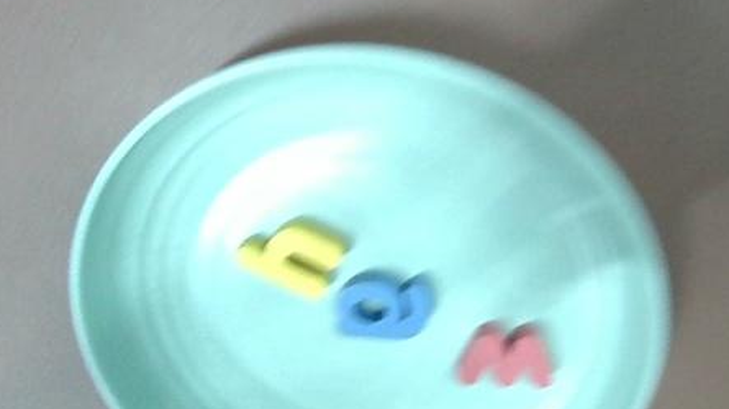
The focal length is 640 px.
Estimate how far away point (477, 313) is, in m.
0.23
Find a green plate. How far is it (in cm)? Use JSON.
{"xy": [400, 146], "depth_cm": 20.3}
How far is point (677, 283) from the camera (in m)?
0.23
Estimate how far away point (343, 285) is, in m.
0.23
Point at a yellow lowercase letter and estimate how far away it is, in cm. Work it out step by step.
Pixel: (295, 256)
Edges: (261, 235), (333, 271)
Size in the image = sqrt((333 - 261)^2 + (271 - 235)^2) = 80 px
True size ≈ 2.8 cm
Depth = focal length * true size / size in the image = 640 * 2.8 / 80 = 22.4 cm
